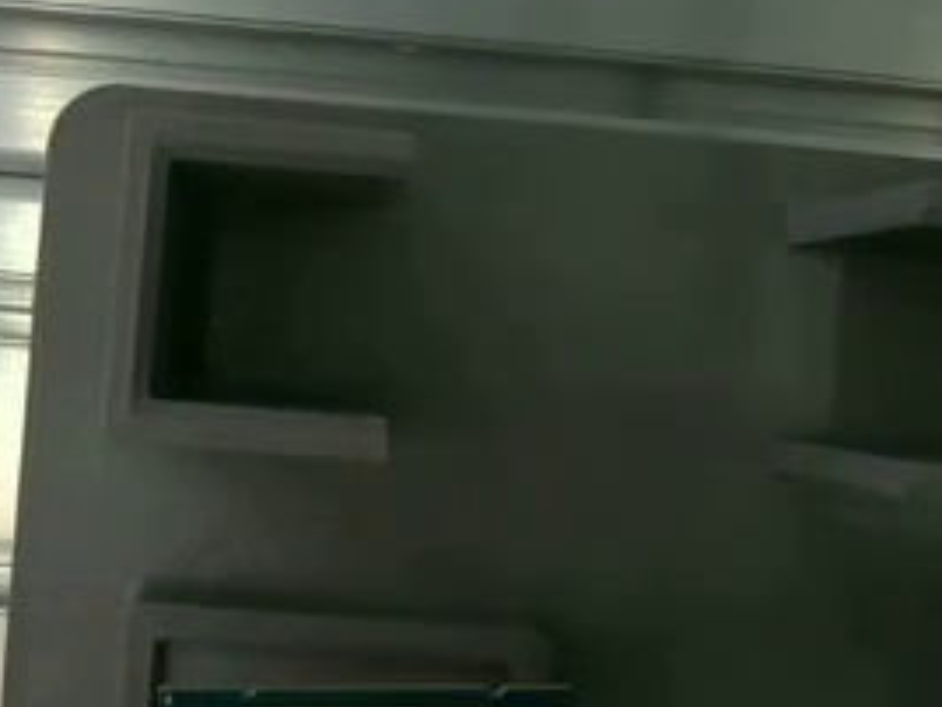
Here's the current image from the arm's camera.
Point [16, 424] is 0.0 cm above the table.
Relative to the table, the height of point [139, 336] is 4.5 cm.
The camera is 20.4 cm above the table.
